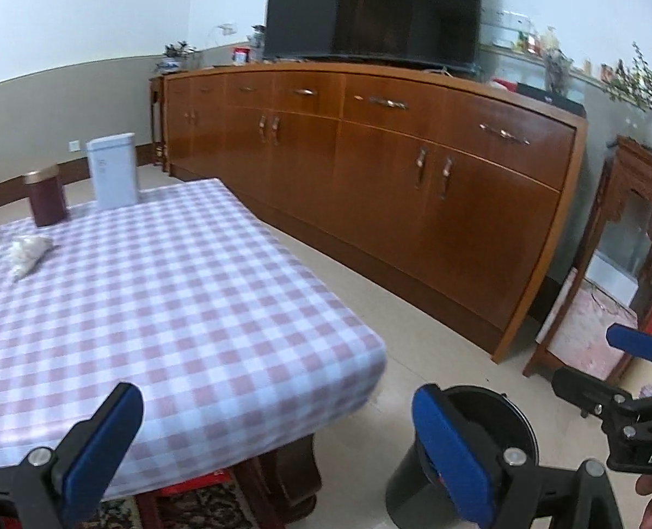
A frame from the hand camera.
Operator: How do the surface at (x=194, y=315) and the surface at (x=371, y=31) compare, which is closer to the camera?
Robot: the surface at (x=194, y=315)
Operator: Do you have the checked worktop in sight?
Robot: yep
Operator: From this vantage point, how far off is the crumpled tissue? Write numbers in words.
Robot: twelve inches
